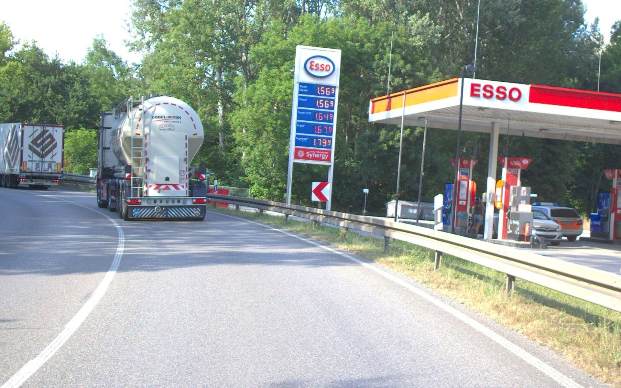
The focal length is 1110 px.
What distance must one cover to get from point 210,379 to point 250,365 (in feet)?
2.15

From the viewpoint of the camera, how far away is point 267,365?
29.1 feet

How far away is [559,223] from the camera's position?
139 ft

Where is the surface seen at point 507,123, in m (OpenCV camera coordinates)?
(7.74, -2.59, 43.07)

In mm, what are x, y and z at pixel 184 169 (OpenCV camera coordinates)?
(-3707, -613, 33072)

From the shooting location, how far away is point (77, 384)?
8.06 meters

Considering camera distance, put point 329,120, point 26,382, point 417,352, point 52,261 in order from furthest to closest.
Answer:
point 329,120 → point 52,261 → point 417,352 → point 26,382

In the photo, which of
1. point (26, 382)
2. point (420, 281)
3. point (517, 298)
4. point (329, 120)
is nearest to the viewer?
point (26, 382)

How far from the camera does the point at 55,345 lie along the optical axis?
9.81m

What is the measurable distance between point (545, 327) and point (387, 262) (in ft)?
26.5

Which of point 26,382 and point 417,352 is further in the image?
point 417,352

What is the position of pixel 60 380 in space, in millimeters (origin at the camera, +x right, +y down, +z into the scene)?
(-1845, 1409, 8253)

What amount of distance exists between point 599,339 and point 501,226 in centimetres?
3342

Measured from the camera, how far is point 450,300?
13650 mm

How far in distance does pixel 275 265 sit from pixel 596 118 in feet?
83.9

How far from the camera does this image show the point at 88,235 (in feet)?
84.6

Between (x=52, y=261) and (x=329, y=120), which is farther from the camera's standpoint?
(x=329, y=120)

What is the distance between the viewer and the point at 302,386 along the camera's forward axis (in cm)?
799

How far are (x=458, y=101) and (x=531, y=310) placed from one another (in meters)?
26.6

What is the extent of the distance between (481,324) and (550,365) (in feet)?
7.91

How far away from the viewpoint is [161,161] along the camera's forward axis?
33.1 meters

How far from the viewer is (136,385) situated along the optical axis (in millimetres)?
8096

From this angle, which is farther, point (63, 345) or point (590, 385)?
point (63, 345)
